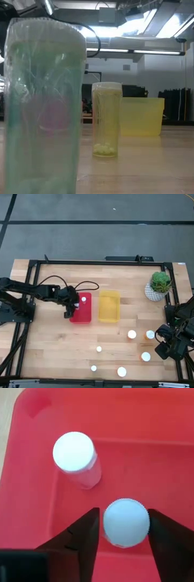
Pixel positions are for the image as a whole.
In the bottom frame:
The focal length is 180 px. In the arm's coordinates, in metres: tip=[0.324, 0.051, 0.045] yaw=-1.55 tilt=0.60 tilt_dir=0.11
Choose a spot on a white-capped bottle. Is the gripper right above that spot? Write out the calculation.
White-capped bottle: at (126, 522)
Where the gripper would land: (124, 517)
Error right in the image ≈ 0.001 m
Error up in the image ≈ -0.004 m
Image right, in the arm's axes = (cos(yaw), sin(yaw)) = (cos(-1.55), sin(-1.55)) = (0.021, -1.000)
Image up, in the arm's axes = (-sin(yaw), cos(yaw)) = (1.000, 0.021)
Move = error right · image right + error up · image up = 0.001 · (0.021, -1.000) + (-0.004) · (1.000, 0.021) = (-0.004, -0.001) m
Goal = tip + move = (0.324, 0.051) + (-0.004, -0.001) = (0.320, 0.050) m
Length of the move = √((-0.004)² + (-0.001)²) = 0.004 m
Lined up (within 0.02 m)? 0.004 < 0.02, so yes
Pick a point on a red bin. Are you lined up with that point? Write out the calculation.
Red bin: at (193, 473)
Where the gripper would land: (124, 517)
Error right in the image ≈ 0.068 m
Error up in the image ≈ 0.045 m
Image right, in the arm's axes = (cos(yaw), sin(yaw)) = (cos(-1.55), sin(-1.55)) = (0.021, -1.000)
Image up, in the arm's axes = (-sin(yaw), cos(yaw)) = (1.000, 0.021)
Move = error right · image right + error up · image up = 0.068 · (0.021, -1.000) + 0.045 · (1.000, 0.021) = (0.046, -0.067) m
Goal = tip + move = (0.324, 0.051) + (0.046, -0.067) = (0.370, -0.016) m
Length of the move = √(0.046² + (-0.067)²) = 0.081 m
Lined up (within 0.02 m)? 0.081 ≥ 0.02, so no
